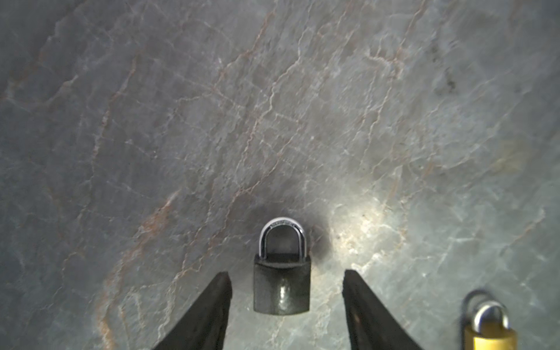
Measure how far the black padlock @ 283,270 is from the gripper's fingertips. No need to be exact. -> 1 centimeter
